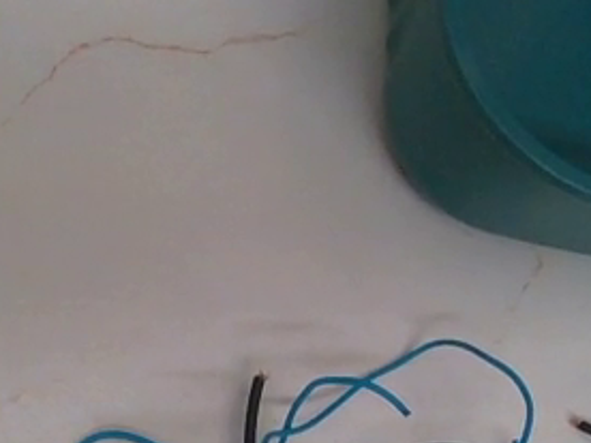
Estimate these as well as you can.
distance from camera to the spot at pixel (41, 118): 24 cm
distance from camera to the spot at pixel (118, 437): 22 cm
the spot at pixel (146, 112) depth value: 25 cm
